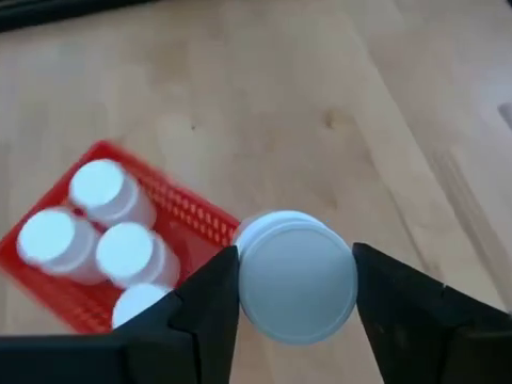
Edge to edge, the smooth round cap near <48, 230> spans 0.031 m.
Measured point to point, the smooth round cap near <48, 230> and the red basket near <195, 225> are 0.097 m apart.
